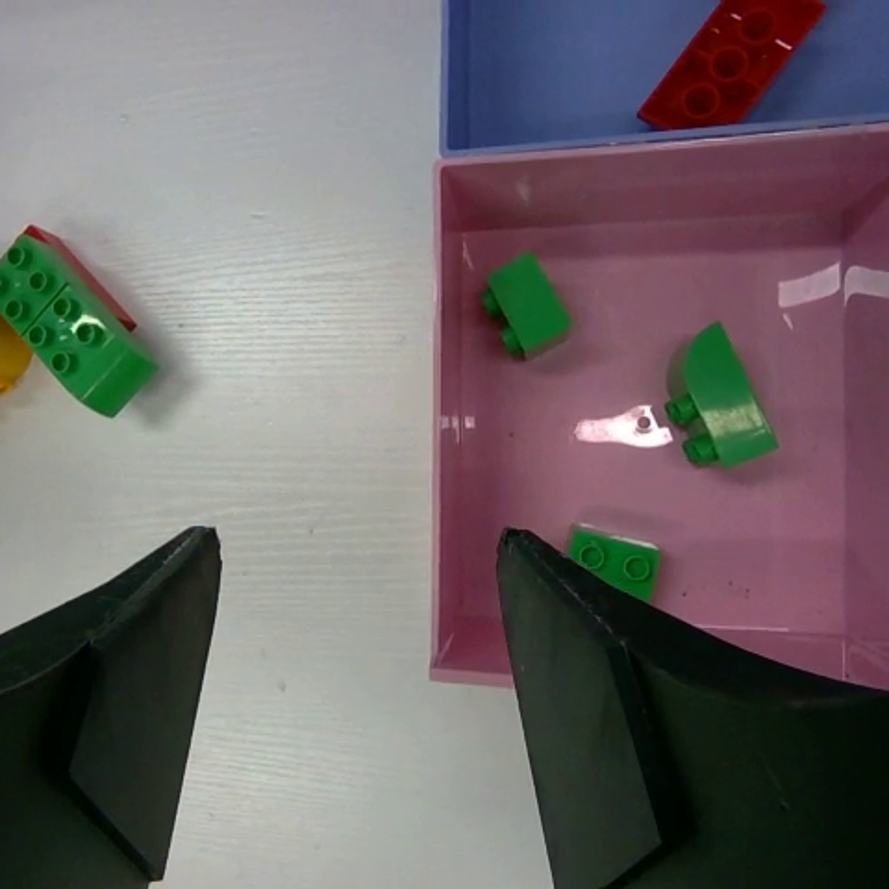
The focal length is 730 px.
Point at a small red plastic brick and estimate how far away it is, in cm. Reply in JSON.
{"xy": [738, 54], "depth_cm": 25.8}
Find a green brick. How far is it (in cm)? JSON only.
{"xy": [623, 563], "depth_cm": 26.2}
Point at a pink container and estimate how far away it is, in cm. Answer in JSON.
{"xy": [799, 239], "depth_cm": 27.0}
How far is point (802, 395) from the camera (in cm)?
26.9
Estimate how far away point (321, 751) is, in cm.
30.8
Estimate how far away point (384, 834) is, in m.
0.301
